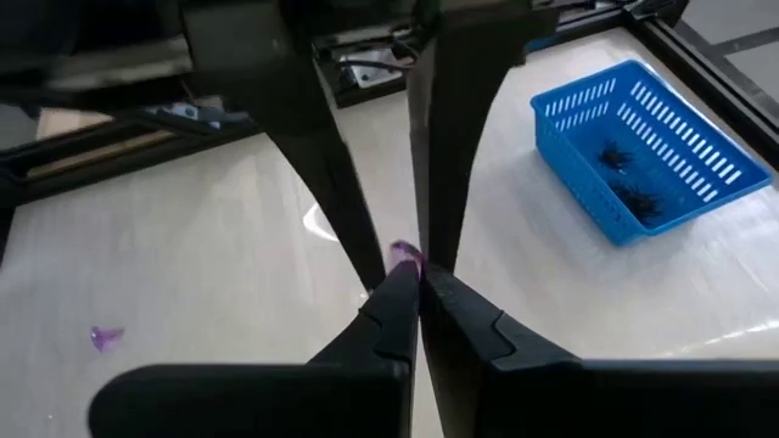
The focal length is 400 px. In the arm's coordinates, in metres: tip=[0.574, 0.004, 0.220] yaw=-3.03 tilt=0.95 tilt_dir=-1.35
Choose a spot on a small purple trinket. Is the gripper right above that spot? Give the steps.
Small purple trinket: pixel (104, 336)
Spot straight below the gripper: (446, 405)
Gap right in the picture ≈ -0.290 m
Gap up in the picture ≈ 0.056 m
Picture right, in the arm's axes = (cos(yaw), sin(yaw)) = (cos(-3.03), sin(-3.03)) = (-0.994, -0.111)
Picture up, in the arm's axes = (-sin(yaw), cos(yaw)) = (0.111, -0.994)
Move = gap right * picture right + gap up * picture up = -0.290 * (-0.994, -0.111) + 0.056 * (0.111, -0.994) = (0.294, -0.023) m
New position = tip + move = (0.574, 0.004) + (0.294, -0.023) = (0.868, -0.019) m
Distance to move = sqrt(0.294^2 + (-0.023)^2) = 0.295 m
Lined up (within 0.02 m)? 0.295 >= 0.02, so no
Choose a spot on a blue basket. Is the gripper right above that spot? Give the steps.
Blue basket: pixel (617, 108)
Spot straight below the gripper: (446, 405)
Gap right in the picture ≈ 0.187 m
Gap up in the picture ≈ 0.260 m
Picture right, in the arm's axes = (cos(yaw), sin(yaw)) = (cos(-3.03), sin(-3.03)) = (-0.994, -0.111)
Picture up, in the arm's axes = (-sin(yaw), cos(yaw)) = (0.111, -0.994)
Move = gap right * picture right + gap up * picture up = 0.187 * (-0.994, -0.111) + 0.260 * (0.111, -0.994) = (-0.157, -0.279) m
New position = tip + move = (0.574, 0.004) + (-0.157, -0.279) = (0.417, -0.275) m
Distance to move = sqrt((-0.157)^2 + (-0.279)^2) = 0.320 m
Lined up (within 0.02 m)? 0.320 >= 0.02, so no
